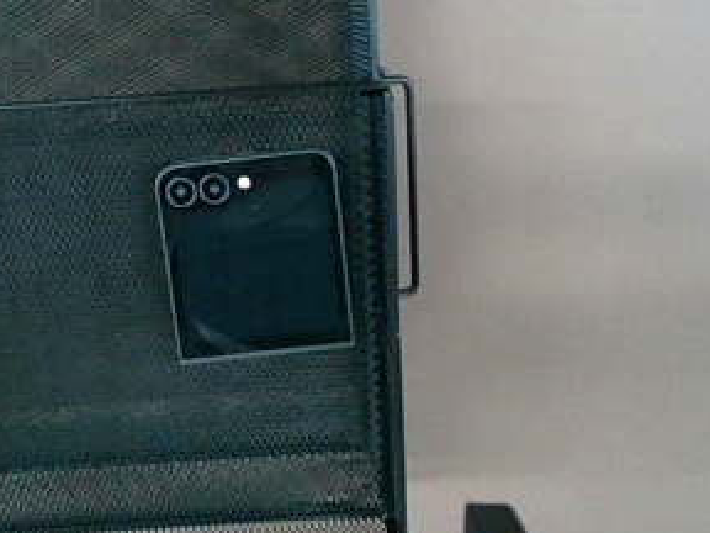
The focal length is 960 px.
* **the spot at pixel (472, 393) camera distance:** 562 mm
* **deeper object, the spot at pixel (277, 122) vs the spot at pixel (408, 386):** The spot at pixel (408, 386)
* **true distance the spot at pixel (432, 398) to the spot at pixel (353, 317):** 167 mm
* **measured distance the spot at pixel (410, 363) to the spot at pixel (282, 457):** 99 mm
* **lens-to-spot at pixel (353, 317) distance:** 408 mm
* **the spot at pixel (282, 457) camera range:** 494 mm
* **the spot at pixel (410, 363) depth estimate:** 553 mm
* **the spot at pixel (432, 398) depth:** 560 mm
